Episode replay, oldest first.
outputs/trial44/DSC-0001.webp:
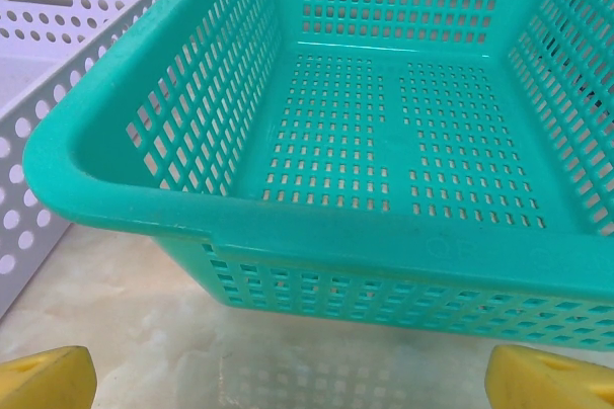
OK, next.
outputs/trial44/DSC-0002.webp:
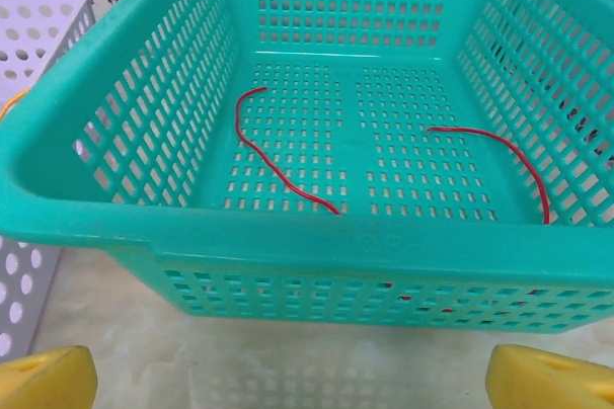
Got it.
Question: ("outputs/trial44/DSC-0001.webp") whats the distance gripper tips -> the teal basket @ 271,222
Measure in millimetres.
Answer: about 34 millimeters

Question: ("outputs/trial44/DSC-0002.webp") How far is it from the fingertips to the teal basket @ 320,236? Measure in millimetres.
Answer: about 31 millimeters

